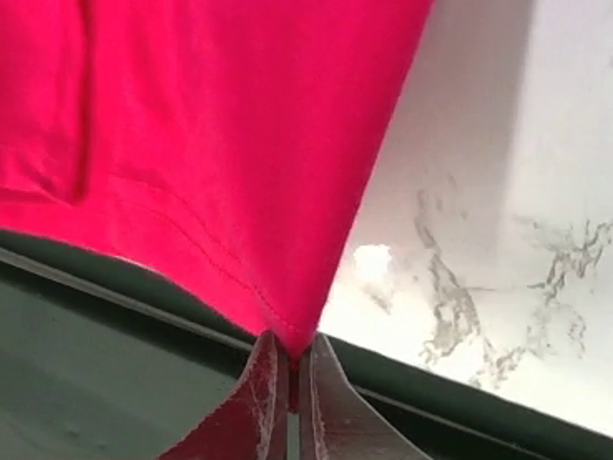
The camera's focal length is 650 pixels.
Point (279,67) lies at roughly 6.8 inches from the camera.
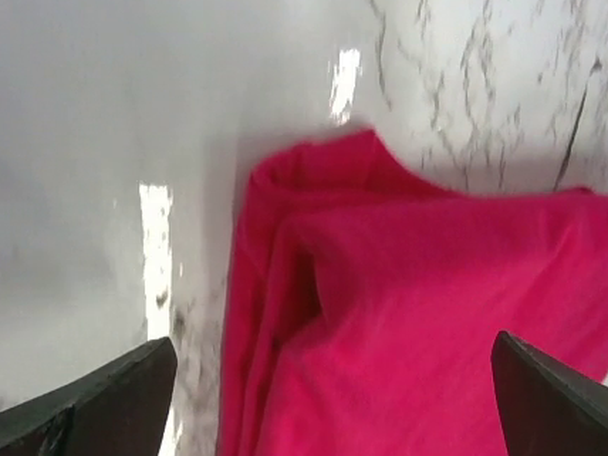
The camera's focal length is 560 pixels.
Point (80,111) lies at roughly 5.5 inches from the camera.
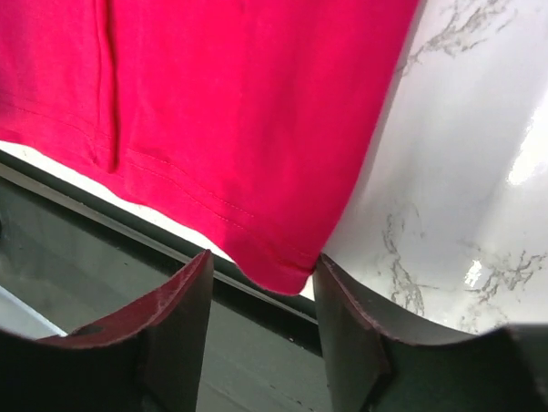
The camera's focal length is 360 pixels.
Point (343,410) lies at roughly 3.6 inches from the camera.
